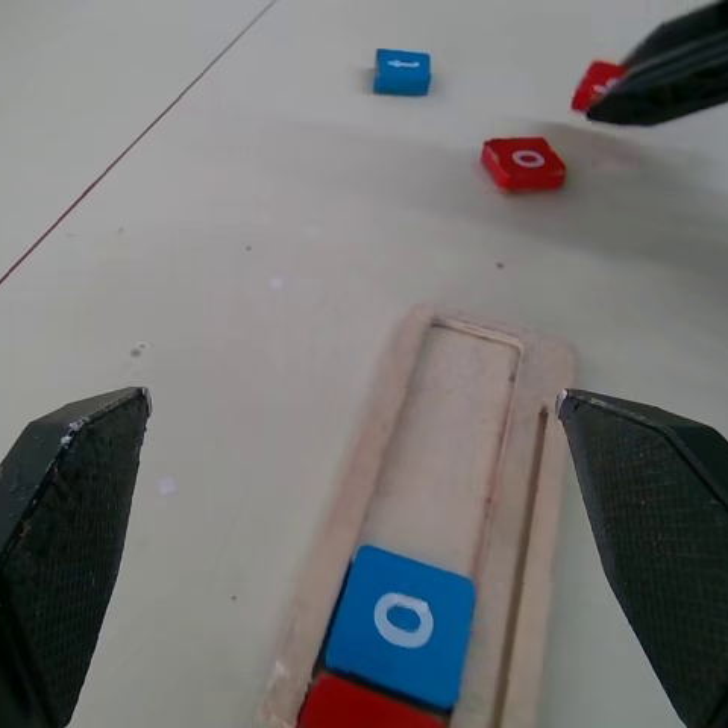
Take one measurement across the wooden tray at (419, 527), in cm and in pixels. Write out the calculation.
True size ~ 6.2 cm
Edges: (328, 514), (554, 548)
Size in pixels = sqrt((554 - 328)**2 + (548 - 514)**2) = 229 px
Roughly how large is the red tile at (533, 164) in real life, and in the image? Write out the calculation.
True size ~ 3.5 cm
Edges: (483, 164), (563, 164)
Size in pixels = 563 - 483 = 80 px
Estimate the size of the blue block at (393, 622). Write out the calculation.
True size ~ 3.1 cm
Edges: (340, 605), (466, 647)
Size in pixels = sqrt((466 - 340)**2 + (647 - 605)**2) = 133 px
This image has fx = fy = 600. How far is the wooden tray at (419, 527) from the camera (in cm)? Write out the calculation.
Distance = focal length * true size / size in pixels = 600 * 6.2 / 229 = 16.2 cm
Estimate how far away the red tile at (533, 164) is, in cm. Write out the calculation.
Distance = focal length * true size / size in pixels = 600 * 3.5 / 80 = 26.2 cm
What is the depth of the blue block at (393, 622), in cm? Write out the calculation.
Distance = focal length * true size / size in pixels = 600 * 3.1 / 133 = 14.0 cm
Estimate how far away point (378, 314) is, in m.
0.22
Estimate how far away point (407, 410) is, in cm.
19.3
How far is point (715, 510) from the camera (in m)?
0.07
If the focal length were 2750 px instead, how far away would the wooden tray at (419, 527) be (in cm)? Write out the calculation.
Distance = focal length * true size / size in pixels = 2750 * 6.2 / 229 = 74.5 cm
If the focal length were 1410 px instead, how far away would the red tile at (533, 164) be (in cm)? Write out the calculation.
Distance = focal length * true size / size in pixels = 1410 * 3.5 / 80 = 61.7 cm
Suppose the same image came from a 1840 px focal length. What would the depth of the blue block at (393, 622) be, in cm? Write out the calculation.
Distance = focal length * true size / size in pixels = 1840 * 3.1 / 133 = 42.9 cm
